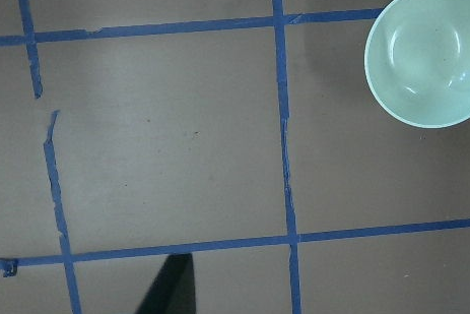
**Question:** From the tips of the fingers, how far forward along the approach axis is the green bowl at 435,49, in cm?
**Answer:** About 33.9 centimetres

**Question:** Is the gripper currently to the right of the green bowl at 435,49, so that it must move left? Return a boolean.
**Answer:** False

